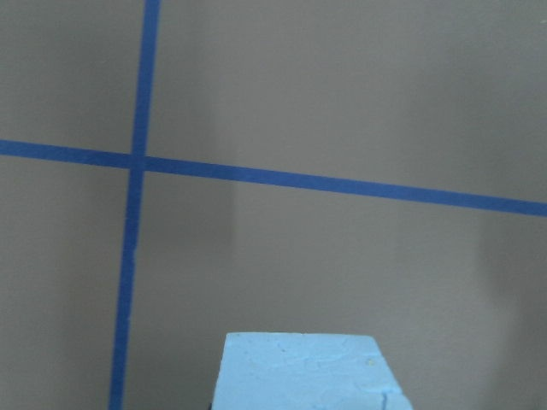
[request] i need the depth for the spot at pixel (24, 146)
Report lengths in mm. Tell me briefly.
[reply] Maybe 267 mm.
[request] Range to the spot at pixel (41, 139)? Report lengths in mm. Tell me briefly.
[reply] Approximately 267 mm.
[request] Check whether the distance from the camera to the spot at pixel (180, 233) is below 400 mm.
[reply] Yes
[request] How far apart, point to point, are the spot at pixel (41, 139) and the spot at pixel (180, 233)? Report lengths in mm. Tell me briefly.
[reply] Approximately 112 mm.
